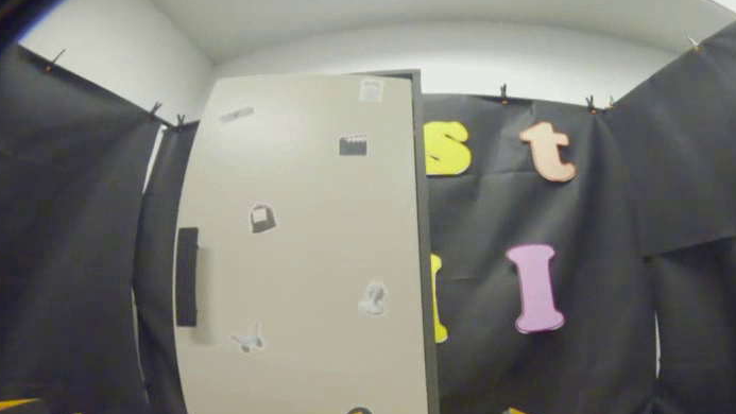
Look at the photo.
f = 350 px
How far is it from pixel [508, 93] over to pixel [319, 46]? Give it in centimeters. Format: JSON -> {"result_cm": 106.0}
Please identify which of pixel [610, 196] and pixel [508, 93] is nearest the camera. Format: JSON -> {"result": "pixel [610, 196]"}
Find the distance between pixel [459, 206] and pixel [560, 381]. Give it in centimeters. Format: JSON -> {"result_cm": 69.2}
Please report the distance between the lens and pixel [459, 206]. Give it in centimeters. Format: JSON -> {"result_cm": 105.3}
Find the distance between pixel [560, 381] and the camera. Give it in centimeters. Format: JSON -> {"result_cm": 73.2}
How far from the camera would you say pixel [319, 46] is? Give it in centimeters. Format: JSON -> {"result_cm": 167.9}
